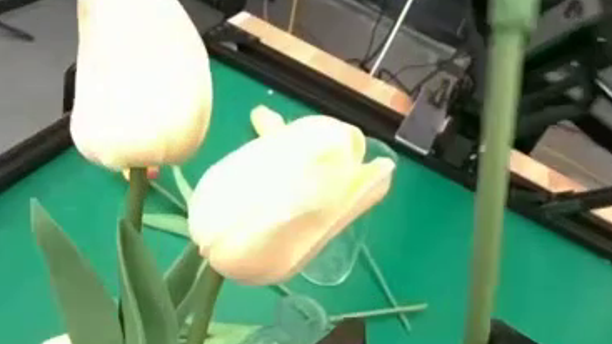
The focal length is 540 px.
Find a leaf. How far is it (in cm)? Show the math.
Location: (87, 304)
Opposite edges: (65, 323), (115, 309)
Size in the image = sqrt((115 - 65)^2 + (323 - 309)^2) = 52 px
Physical size: about 1.3 cm
Depth = focal length * physical size / size in the image = 540 * 1.3 / 52 = 13.5 cm
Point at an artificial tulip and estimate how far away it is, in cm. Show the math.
Location: (142, 89)
Opposite edges: (77, 66), (208, 74)
Size in the image = sqrt((208 - 77)^2 + (74 - 66)^2) = 131 px
Physical size: about 3.0 cm
Depth = focal length * physical size / size in the image = 540 * 3.0 / 131 = 12.4 cm
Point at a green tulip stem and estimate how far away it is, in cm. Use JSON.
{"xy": [512, 19], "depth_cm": 8.0}
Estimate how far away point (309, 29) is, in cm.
258.6
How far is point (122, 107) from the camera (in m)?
0.123
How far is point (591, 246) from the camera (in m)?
0.744
